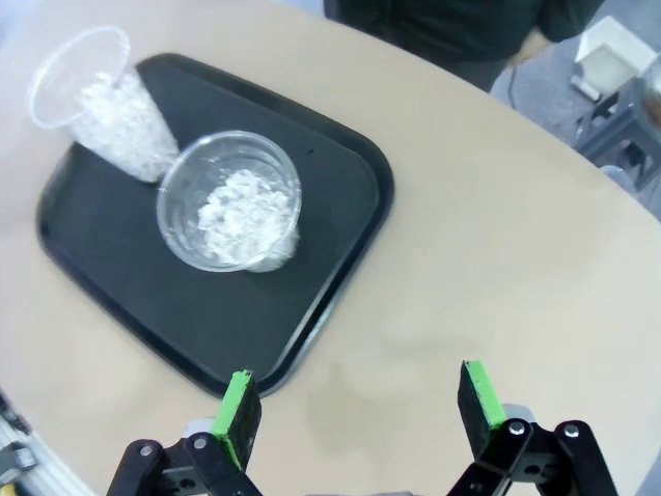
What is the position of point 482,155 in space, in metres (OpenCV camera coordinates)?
(0.138, -0.085, 0.320)

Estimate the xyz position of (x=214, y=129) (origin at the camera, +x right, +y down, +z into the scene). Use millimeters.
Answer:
(-115, -119, 354)

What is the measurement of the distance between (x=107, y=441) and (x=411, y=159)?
0.41 m

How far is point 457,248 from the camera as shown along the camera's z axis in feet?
1.00

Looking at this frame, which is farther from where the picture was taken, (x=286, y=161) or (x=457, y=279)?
(x=457, y=279)

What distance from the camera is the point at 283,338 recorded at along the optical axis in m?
0.30

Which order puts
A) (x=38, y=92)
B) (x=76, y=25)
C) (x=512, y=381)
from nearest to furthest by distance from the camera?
(x=38, y=92)
(x=512, y=381)
(x=76, y=25)

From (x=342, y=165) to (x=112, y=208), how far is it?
0.799 ft

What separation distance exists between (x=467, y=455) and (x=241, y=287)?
239 mm

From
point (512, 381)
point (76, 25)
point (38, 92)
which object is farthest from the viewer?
point (76, 25)

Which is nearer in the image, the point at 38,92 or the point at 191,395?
the point at 38,92

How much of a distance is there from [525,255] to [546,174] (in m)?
0.08

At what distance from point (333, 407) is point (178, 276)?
180mm

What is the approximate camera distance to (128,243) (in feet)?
1.12

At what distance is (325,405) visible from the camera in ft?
0.95

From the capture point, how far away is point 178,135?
1.175 ft

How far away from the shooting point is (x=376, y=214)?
31.5 centimetres

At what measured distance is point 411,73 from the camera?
0.35 metres

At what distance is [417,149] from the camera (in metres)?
0.33

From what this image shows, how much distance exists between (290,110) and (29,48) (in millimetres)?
493

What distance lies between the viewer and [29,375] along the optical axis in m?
0.33

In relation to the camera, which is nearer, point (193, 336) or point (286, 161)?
point (286, 161)

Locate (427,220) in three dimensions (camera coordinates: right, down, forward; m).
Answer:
(0.082, -0.023, 0.312)
